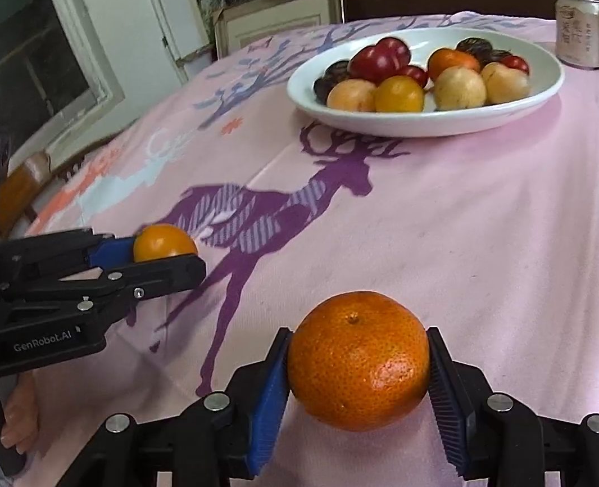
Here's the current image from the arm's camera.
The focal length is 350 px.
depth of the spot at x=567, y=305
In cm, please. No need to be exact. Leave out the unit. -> 12
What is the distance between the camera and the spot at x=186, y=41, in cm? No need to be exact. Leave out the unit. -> 134
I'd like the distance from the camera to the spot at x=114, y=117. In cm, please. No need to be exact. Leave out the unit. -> 121
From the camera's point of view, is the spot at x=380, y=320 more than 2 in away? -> Yes
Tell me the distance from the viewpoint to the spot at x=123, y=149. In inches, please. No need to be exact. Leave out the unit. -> 17
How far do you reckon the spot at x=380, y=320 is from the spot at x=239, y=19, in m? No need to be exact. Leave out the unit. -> 1.58
